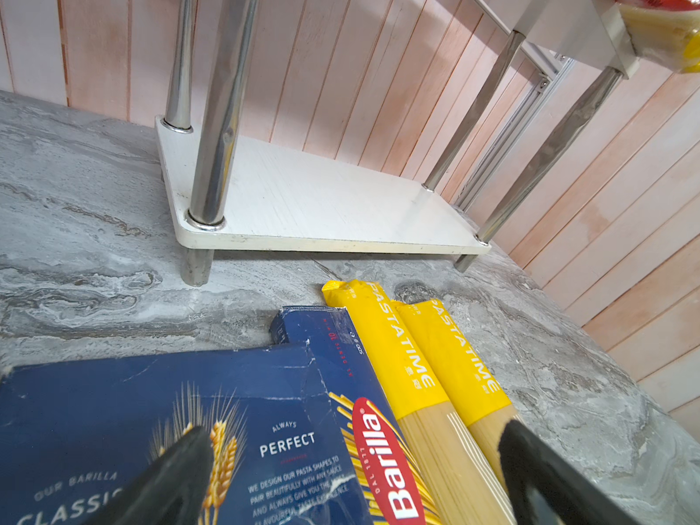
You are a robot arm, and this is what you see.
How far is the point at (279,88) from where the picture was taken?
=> About 21 inches.
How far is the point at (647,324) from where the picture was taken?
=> About 24 inches.
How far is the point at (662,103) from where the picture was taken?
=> About 24 inches.
